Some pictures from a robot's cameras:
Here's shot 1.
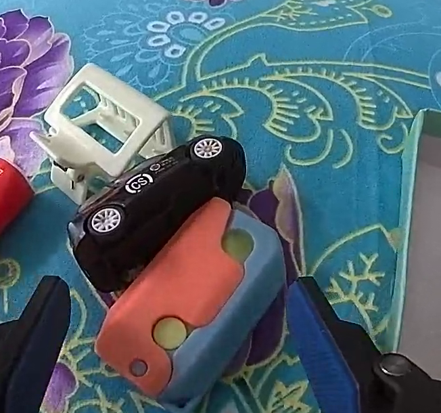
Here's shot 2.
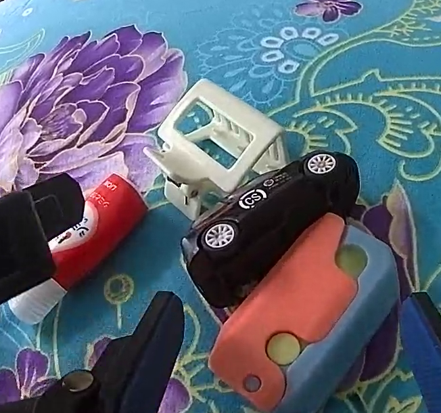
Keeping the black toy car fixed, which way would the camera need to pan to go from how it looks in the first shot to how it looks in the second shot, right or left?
Left.
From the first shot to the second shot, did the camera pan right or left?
Left.
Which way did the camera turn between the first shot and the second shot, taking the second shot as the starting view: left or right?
Right.
